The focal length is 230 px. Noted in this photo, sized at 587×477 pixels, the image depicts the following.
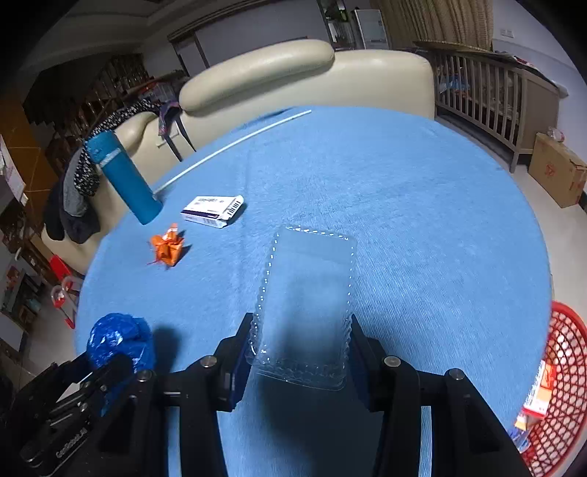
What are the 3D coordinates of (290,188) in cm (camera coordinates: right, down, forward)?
(-0.9, -10.0, 31.4)

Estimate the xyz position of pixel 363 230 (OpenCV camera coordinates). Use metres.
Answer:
(0.069, -0.028, 0.227)

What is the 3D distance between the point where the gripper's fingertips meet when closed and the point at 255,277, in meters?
0.107

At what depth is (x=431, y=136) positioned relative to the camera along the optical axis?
33.2cm

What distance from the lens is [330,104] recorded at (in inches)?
23.45

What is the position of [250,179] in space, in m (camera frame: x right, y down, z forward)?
(-0.081, -0.137, 0.369)

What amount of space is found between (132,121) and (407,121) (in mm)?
945

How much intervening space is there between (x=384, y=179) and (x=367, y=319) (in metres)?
0.197

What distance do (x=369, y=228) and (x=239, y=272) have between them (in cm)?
14.6

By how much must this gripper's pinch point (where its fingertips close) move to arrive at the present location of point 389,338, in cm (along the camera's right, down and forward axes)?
(6.9, 2.4, 2.4)

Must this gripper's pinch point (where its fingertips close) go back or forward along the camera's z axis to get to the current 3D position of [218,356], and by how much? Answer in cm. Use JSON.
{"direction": "back", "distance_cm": 5.0}

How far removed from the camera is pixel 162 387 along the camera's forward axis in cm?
6.3

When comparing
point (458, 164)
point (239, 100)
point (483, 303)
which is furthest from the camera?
point (239, 100)

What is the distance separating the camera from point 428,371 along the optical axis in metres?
0.128

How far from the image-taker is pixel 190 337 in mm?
198

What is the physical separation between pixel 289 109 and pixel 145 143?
55.7 cm

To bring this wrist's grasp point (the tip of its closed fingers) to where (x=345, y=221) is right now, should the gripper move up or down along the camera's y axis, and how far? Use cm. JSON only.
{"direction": "up", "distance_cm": 7.7}

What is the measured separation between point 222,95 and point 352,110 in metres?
0.397

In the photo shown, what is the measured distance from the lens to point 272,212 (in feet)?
0.943

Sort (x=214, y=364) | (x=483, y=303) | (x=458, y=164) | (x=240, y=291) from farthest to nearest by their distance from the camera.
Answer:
(x=458, y=164)
(x=240, y=291)
(x=483, y=303)
(x=214, y=364)

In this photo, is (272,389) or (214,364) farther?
(272,389)

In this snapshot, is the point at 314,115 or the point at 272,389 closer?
the point at 272,389

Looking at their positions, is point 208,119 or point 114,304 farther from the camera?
point 208,119

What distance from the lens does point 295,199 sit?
0.961 ft

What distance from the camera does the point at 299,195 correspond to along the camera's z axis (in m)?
0.296

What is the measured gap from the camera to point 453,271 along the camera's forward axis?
168mm

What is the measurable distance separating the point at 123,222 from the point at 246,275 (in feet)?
1.585
